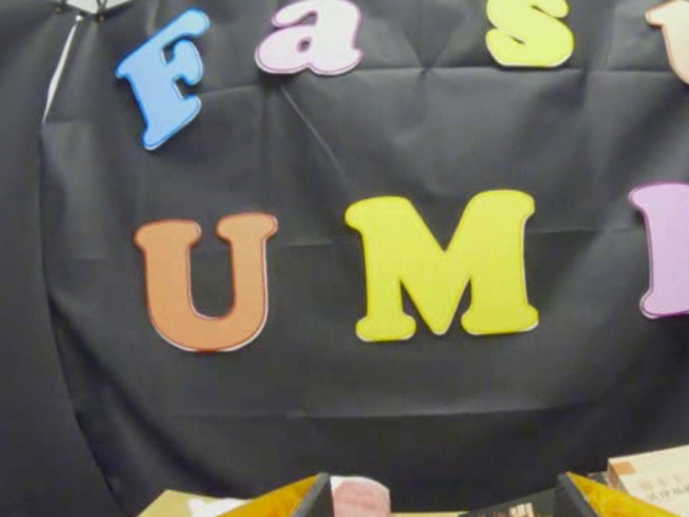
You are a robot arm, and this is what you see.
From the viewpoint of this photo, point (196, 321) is 964 millimeters away.
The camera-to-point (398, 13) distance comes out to 882 millimeters.
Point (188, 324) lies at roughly 968 millimeters from the camera.
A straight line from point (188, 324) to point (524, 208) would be 754 millimeters long.
